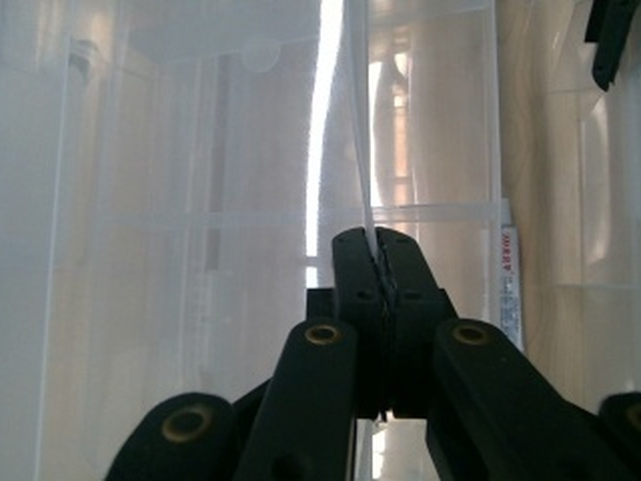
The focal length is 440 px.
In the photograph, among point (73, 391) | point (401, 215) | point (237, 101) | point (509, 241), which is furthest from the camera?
point (73, 391)

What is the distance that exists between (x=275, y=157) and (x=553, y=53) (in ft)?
0.623

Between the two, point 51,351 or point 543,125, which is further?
point 51,351

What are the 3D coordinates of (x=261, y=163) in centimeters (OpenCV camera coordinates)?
(-4.2, -5.5, 30.8)

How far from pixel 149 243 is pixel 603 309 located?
320 mm

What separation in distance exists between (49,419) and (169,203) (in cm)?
21.1

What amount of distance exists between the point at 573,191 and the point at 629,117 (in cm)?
8.6

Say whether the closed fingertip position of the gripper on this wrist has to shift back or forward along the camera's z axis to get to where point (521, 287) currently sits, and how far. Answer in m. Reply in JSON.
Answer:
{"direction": "forward", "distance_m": 0.149}

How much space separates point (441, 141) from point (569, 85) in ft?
0.269

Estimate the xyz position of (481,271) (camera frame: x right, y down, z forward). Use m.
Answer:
(0.094, 0.018, 0.253)

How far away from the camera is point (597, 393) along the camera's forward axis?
0.244 meters

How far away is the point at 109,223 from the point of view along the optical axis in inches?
14.60

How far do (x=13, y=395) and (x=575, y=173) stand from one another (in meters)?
0.470

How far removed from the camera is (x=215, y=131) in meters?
0.329

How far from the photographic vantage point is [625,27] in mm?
168

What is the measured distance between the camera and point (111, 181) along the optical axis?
1.227 feet

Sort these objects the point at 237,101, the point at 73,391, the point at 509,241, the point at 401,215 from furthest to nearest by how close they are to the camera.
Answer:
the point at 73,391, the point at 237,101, the point at 401,215, the point at 509,241

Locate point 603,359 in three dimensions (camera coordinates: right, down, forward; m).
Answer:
(0.161, 0.068, 0.244)

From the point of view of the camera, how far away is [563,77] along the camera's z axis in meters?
0.265

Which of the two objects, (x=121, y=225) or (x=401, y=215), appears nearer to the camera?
(x=401, y=215)

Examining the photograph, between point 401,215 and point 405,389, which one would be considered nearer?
point 405,389

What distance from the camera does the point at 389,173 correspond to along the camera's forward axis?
11.72 inches

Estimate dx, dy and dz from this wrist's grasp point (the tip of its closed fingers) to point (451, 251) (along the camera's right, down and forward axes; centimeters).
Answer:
(7.4, 0.0, 16.5)

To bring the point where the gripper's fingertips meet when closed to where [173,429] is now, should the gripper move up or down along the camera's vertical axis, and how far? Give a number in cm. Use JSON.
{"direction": "down", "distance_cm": 1.7}

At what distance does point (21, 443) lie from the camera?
1.205 feet

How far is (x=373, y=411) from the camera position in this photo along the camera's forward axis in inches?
3.21

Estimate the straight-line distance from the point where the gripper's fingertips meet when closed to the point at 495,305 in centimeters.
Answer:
16.5
